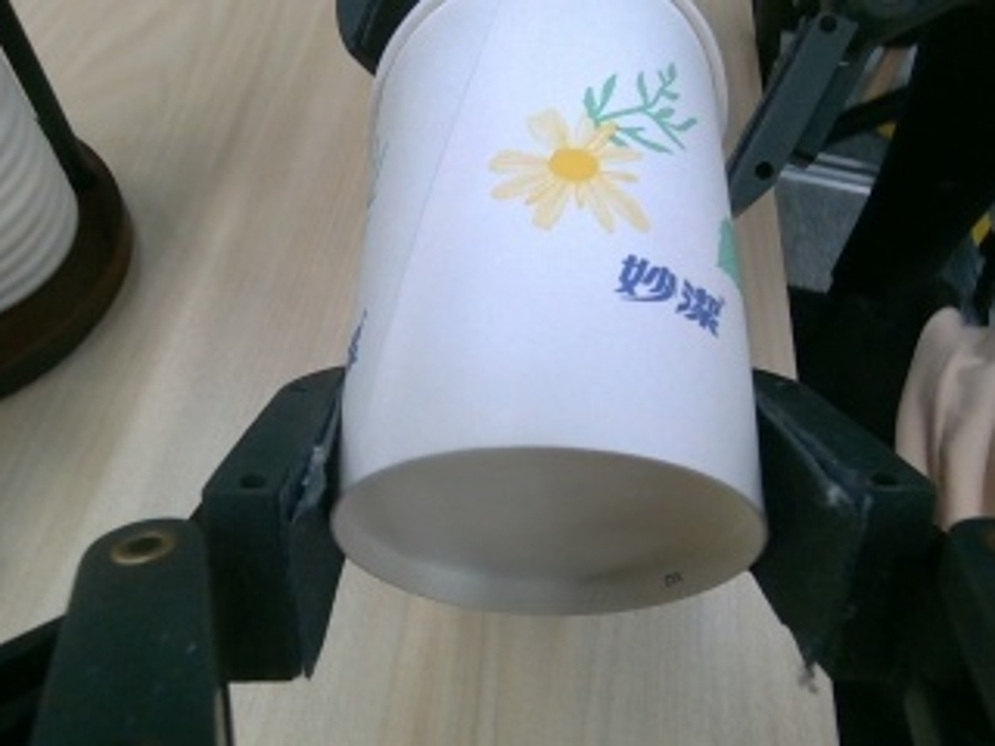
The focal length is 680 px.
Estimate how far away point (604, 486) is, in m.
0.065
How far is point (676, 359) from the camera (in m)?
0.065
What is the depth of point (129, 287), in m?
0.198
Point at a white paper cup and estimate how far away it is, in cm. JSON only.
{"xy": [551, 477], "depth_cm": 6.5}
